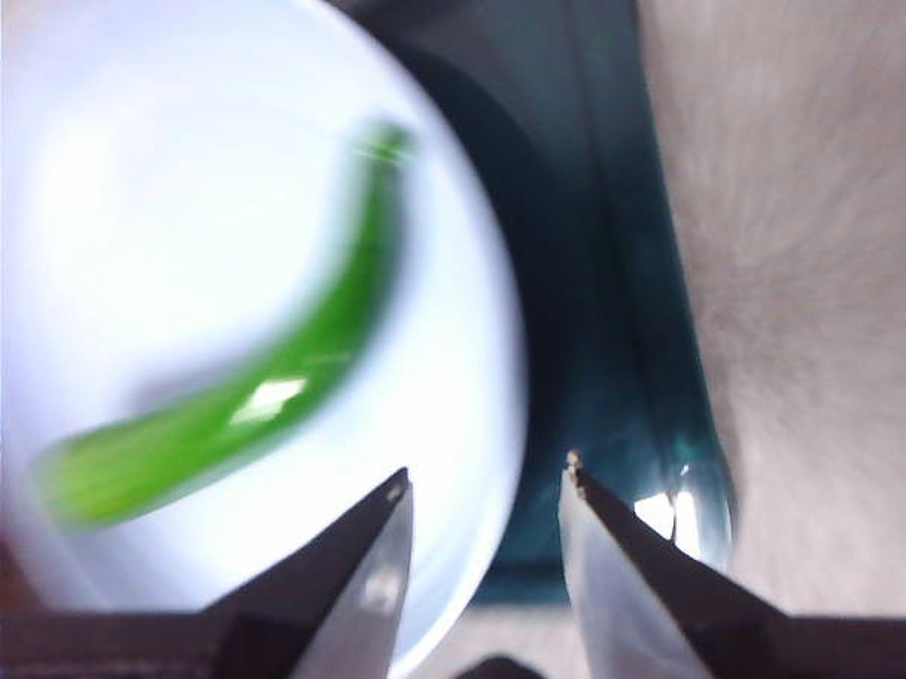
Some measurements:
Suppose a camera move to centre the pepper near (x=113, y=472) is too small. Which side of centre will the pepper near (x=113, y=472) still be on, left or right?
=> left
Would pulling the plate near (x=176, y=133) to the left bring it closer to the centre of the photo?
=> no
